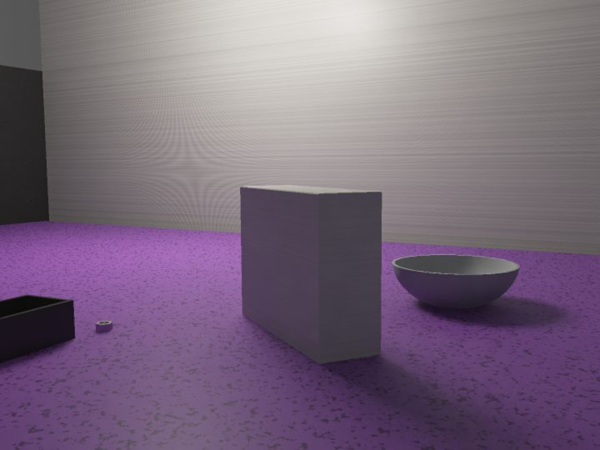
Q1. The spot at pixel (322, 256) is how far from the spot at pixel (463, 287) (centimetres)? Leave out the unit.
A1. 20.2

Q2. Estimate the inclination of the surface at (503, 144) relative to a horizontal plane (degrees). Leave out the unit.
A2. 90

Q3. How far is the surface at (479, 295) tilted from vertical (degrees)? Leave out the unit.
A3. 39

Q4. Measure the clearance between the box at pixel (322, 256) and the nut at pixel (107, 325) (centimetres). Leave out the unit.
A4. 12.2

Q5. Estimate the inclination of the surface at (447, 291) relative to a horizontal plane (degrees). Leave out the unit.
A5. 58

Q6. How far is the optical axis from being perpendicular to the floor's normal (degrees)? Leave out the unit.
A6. 6

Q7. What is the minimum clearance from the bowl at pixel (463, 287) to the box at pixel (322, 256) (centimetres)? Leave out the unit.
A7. 10.0

